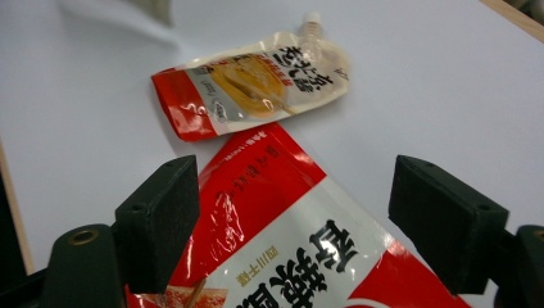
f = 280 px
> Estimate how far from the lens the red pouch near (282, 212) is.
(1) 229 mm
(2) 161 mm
2
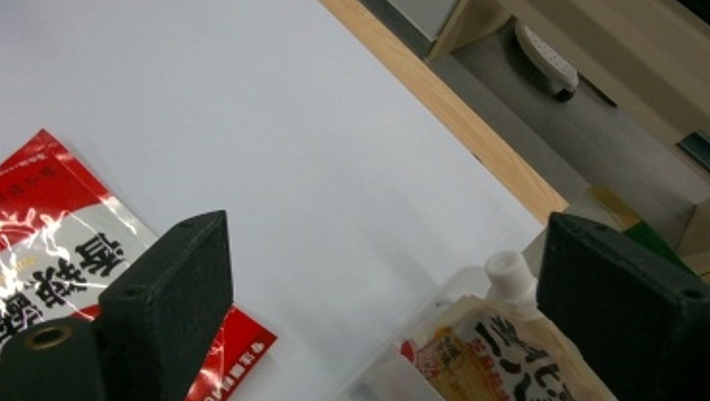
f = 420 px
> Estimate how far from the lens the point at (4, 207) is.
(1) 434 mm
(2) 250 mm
2
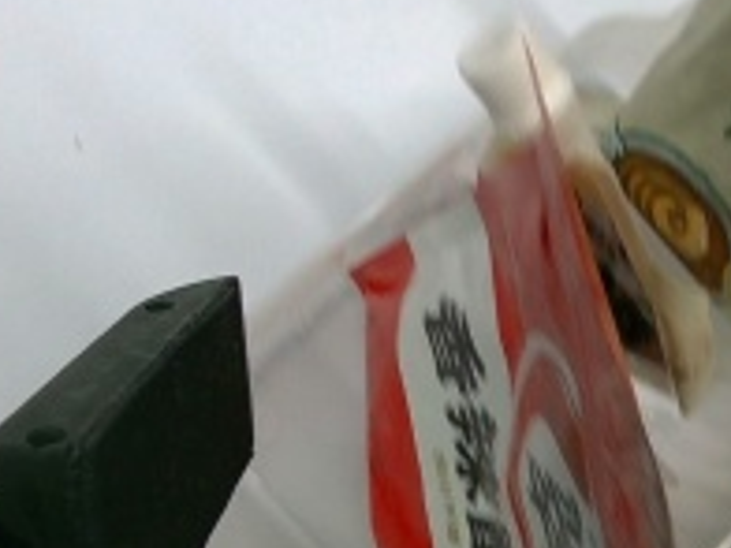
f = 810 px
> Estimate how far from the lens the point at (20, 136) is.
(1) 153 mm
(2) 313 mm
2
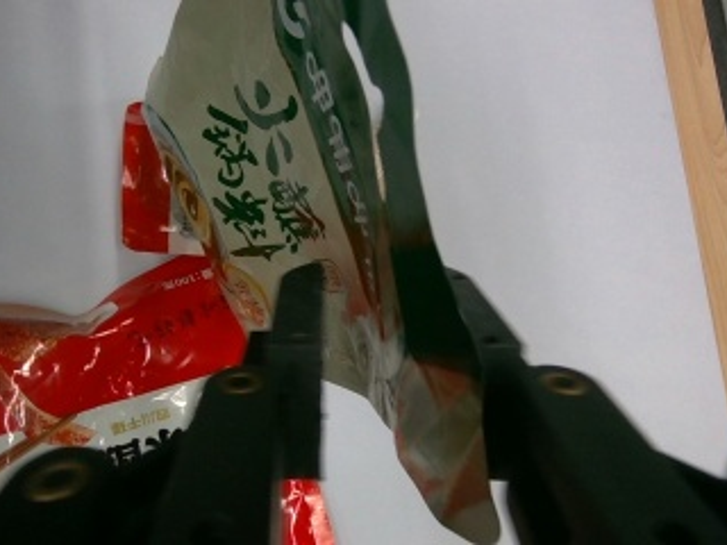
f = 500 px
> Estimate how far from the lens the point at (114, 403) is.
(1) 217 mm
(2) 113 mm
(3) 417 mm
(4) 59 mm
1
